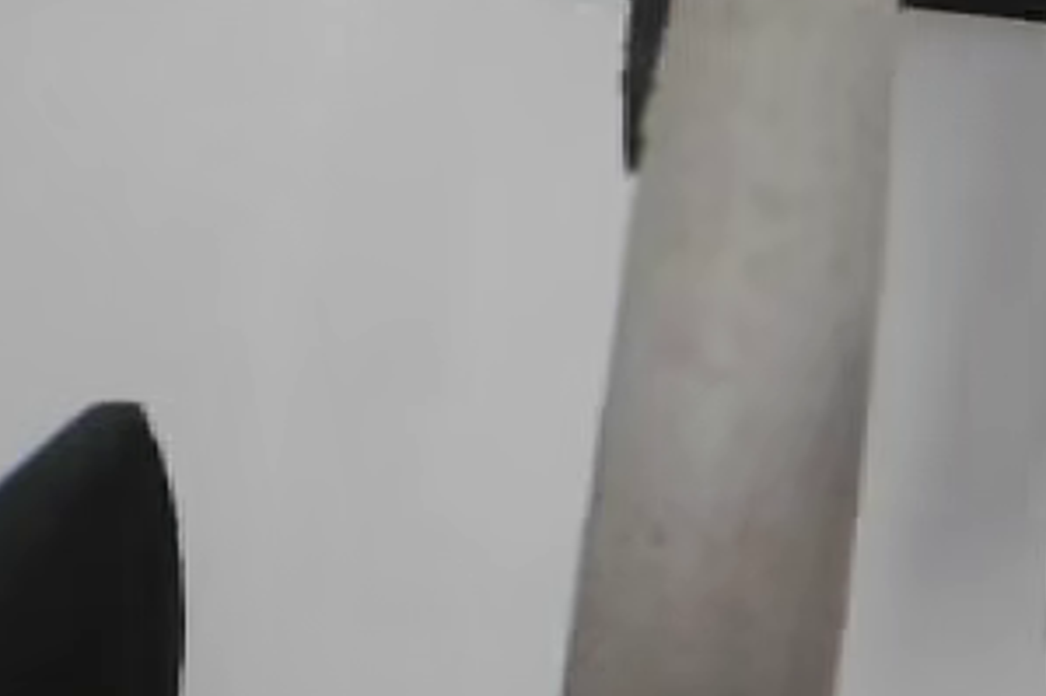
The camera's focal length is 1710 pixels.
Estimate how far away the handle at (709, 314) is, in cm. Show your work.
True span ≈ 1.7 cm
Edge pixels: (621, 302), (874, 337)
Span in pixels = sqrt((874 - 621)^2 + (337 - 302)^2) = 255 px
Distance = focal length * true span / span in pixels = 1710 * 1.7 / 255 = 11.4 cm
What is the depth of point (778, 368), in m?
0.106
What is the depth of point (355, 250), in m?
0.260
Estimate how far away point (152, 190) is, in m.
0.261
